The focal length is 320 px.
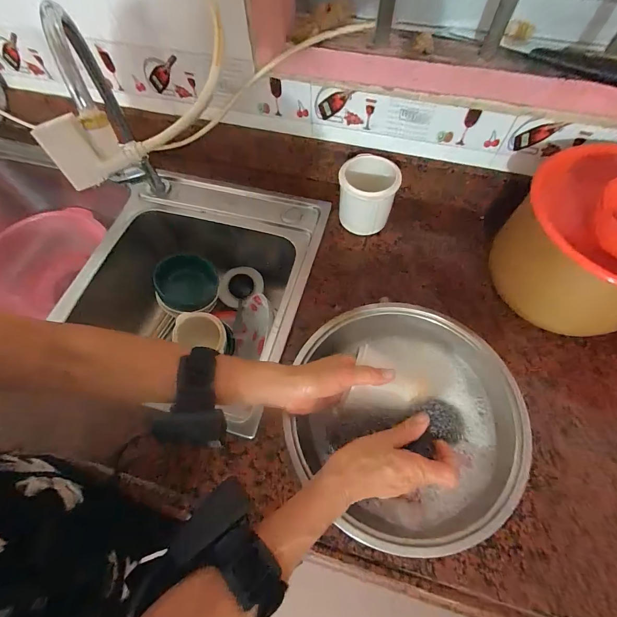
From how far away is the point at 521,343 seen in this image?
18.22 inches

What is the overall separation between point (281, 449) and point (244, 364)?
15.0 cm

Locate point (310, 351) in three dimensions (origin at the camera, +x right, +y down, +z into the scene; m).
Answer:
(0.003, 0.057, 0.411)

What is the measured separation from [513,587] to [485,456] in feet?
0.45

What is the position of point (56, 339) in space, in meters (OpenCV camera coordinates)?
(-0.223, 0.029, 0.282)

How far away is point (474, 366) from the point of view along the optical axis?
1.370ft

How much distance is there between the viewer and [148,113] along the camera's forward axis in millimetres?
607

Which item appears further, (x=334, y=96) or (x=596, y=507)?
(x=334, y=96)

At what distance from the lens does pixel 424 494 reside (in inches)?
14.26

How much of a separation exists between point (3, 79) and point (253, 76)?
0.51 meters

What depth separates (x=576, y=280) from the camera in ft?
1.44

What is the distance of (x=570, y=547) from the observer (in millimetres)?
358

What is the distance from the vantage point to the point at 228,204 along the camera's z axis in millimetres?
611

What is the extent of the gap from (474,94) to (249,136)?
1.182ft

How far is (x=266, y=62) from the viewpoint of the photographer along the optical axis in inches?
19.19

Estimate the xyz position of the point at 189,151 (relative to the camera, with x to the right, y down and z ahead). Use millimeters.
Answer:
(-231, -301, 630)

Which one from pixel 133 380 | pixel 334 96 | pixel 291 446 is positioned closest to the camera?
pixel 133 380

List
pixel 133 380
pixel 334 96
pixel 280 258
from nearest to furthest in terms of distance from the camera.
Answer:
1. pixel 133 380
2. pixel 334 96
3. pixel 280 258

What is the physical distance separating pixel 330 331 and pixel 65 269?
76.7 cm

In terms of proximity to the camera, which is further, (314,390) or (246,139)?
(246,139)

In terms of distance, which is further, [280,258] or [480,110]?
[280,258]

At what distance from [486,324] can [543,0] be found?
0.43m

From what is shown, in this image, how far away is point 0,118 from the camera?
675 millimetres
